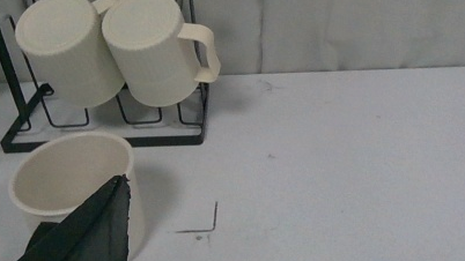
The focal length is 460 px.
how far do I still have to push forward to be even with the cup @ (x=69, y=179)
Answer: 22.8 cm
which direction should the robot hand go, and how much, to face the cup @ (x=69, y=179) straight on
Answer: 17.7 cm to the left, 21.3 cm down
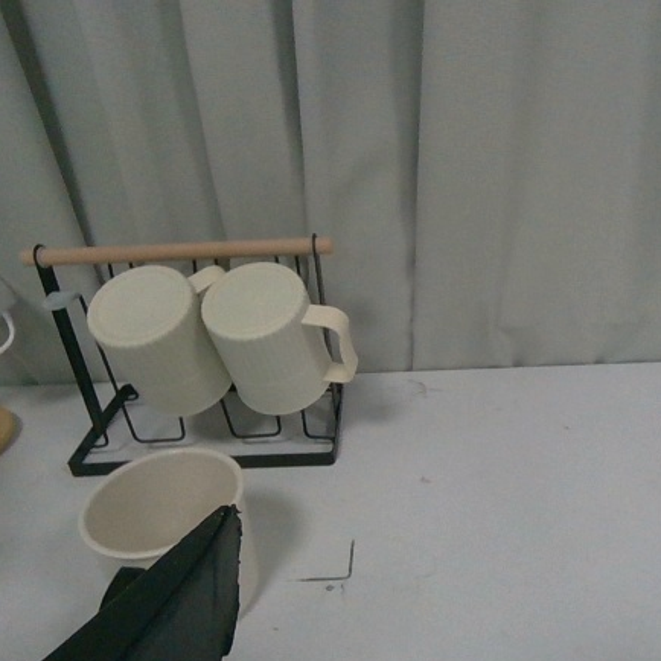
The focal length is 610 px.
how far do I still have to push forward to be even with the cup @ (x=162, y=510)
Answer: 22.8 cm
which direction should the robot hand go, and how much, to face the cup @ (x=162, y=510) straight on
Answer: 17.7 cm to the left, 21.3 cm down
